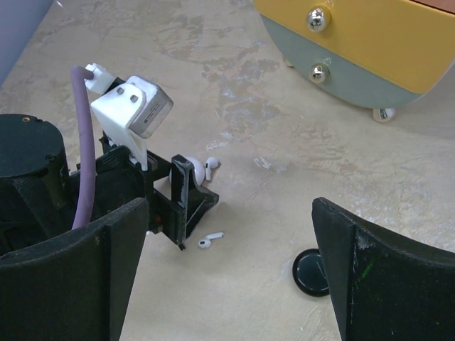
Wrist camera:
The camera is 13.3 inches above the floor.
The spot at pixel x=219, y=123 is 0.0 inches above the floor.
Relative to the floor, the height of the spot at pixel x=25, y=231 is 7.3 inches.
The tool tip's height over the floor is 7.8 inches.
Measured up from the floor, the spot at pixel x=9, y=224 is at 7.9 inches.
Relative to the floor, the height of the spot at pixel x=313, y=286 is 0.7 inches.
